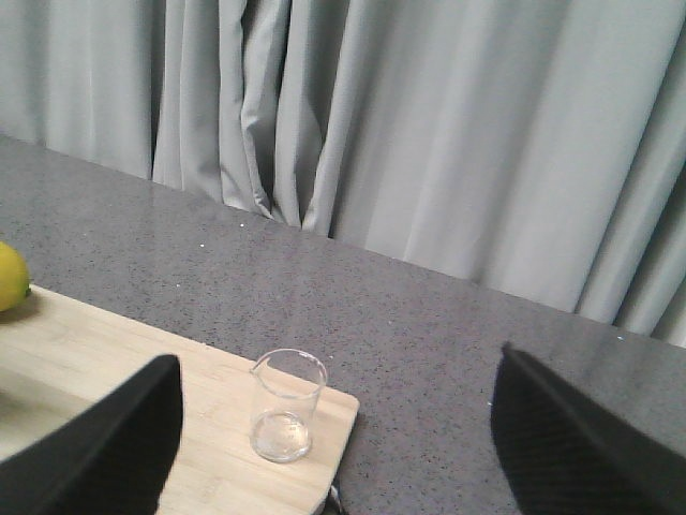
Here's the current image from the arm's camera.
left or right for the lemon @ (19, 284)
Left

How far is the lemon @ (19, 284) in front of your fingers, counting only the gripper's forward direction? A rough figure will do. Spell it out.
Twelve inches

